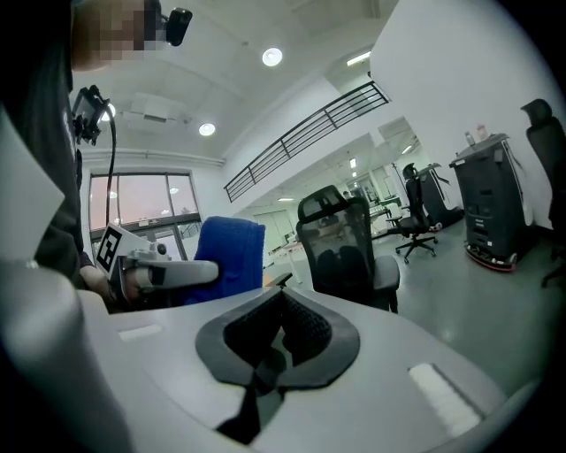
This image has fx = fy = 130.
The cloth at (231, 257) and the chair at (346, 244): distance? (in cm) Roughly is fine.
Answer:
75 cm
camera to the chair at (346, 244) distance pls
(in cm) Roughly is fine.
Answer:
75 cm
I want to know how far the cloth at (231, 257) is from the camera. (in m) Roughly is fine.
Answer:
0.15 m
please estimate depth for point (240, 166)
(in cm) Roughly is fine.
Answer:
473 cm
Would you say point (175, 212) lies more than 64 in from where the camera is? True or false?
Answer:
True
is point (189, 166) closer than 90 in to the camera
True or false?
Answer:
False
